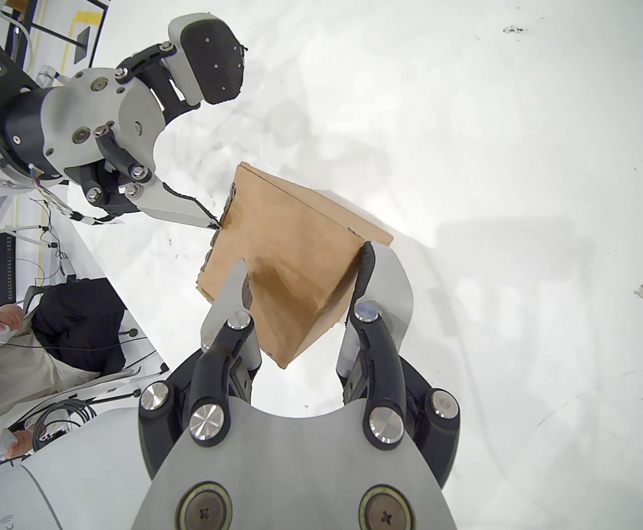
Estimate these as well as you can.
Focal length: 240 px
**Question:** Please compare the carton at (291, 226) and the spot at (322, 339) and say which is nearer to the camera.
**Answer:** The carton at (291, 226).

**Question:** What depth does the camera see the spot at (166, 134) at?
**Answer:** 289 millimetres.

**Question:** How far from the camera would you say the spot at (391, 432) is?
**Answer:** 53 millimetres.

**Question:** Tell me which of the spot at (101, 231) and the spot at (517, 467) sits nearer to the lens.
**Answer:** The spot at (517, 467).

